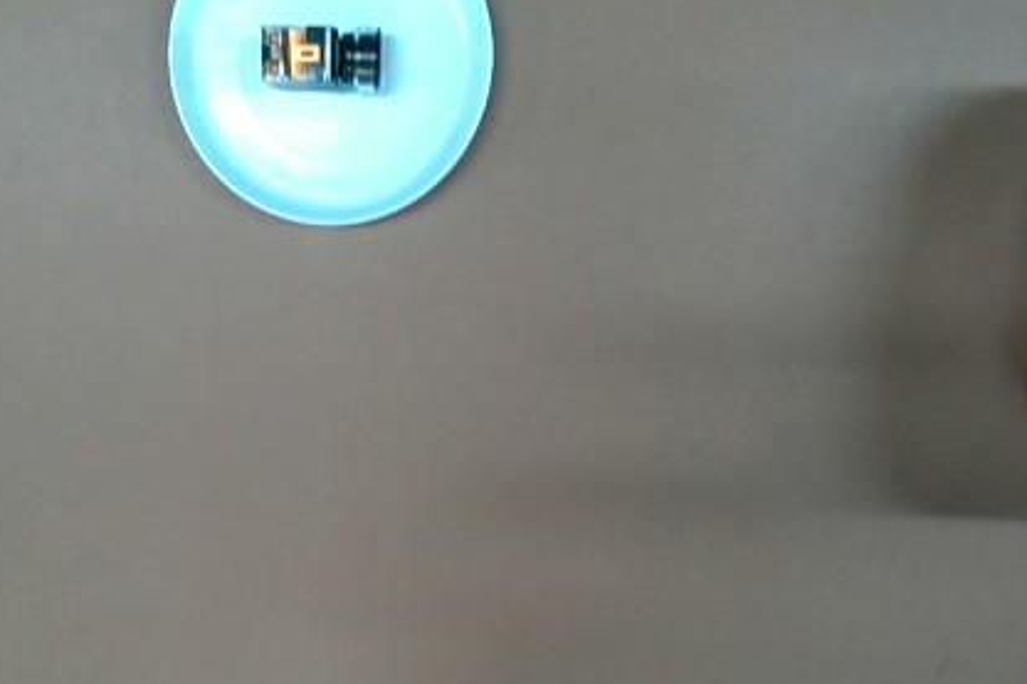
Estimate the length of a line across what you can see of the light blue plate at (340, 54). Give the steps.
Actual span: about 18.5 cm
Edges: (169, 54), (492, 54)
Span in pixels = 492 - 169 = 323 px
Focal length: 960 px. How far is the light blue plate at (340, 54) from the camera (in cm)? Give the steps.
Distance from the camera = focal length * actual span / span in pixels = 960 * 18.5 / 323 = 55.0 cm
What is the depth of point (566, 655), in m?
0.633
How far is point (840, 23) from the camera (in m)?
0.539
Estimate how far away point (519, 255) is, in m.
0.577
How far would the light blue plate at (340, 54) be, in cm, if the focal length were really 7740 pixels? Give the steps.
Distance from the camera = focal length * actual span / span in pixels = 7740 * 18.5 / 323 = 443.3 cm
